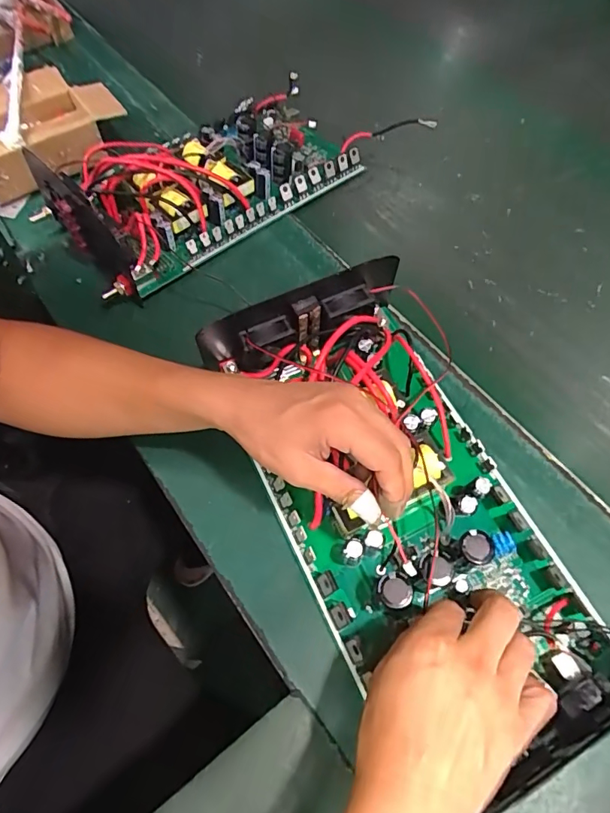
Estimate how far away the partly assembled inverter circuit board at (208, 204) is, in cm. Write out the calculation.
Edges: (64, 230), (438, 122)
Real size: about 45.0 cm
Apparent size = sqrt((438 - 64)^2 + (230 - 122)^2) = 389 px
Focal length: about 480 px
Distance = focal length * real size / apparent size = 480 * 45.0 / 389 = 55.5 cm
